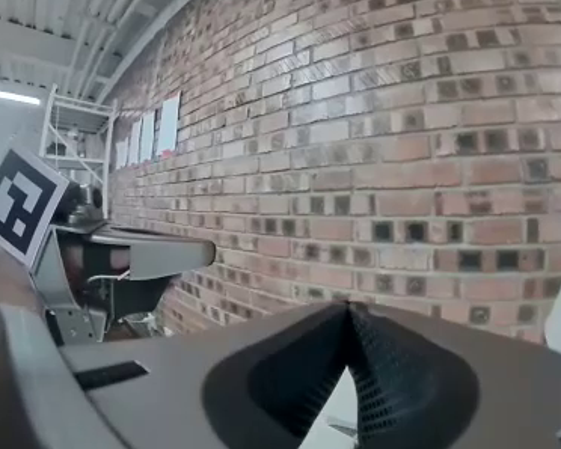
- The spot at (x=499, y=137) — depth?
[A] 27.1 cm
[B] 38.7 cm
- A
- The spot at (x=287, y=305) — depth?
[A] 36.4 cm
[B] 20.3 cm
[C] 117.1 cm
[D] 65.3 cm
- D
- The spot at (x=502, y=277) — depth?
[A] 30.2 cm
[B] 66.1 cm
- A
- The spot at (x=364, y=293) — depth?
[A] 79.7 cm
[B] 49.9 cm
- B
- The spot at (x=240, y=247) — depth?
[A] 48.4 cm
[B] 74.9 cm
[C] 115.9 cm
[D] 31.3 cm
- B
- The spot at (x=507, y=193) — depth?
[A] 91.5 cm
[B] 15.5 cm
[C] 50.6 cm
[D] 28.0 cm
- D
